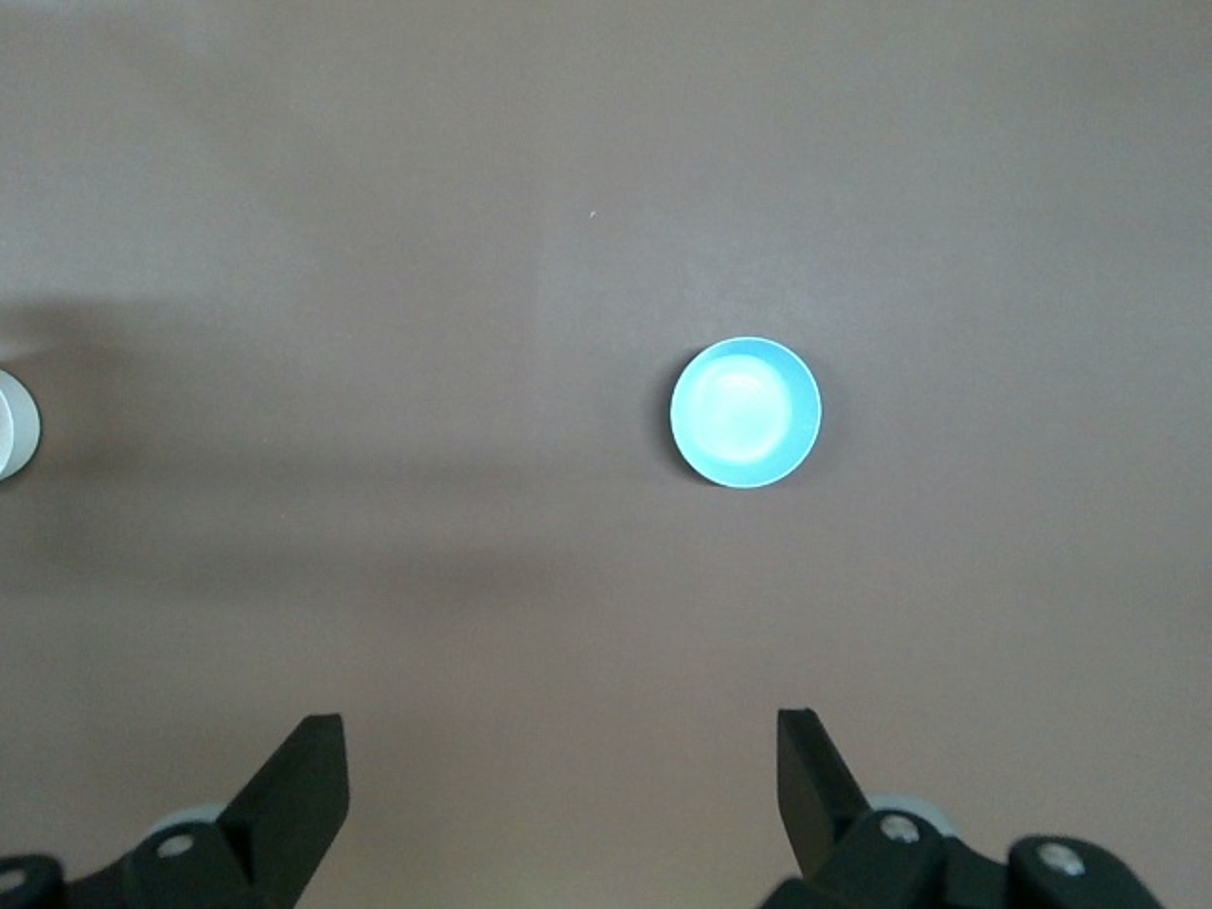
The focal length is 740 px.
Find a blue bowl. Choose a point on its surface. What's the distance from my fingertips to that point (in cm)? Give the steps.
Where the fingertips would meet: pixel (562, 724), depth ≈ 16.4 cm
Blue bowl: pixel (747, 396), depth ≈ 62.3 cm
Ahead = object depth − fingertip depth = 62.3 − 16.4 = 45.9 cm
Right of the fingertips ≈ 12.6 cm
Down from the fingertips ≈ -11.1 cm
Distance = √(ahead² + right² + down²) = √(45.9² + 12.6² + (-11.1)²) = 48.9 cm
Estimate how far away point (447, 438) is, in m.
0.628
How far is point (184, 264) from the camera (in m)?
0.608
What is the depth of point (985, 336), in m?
0.624
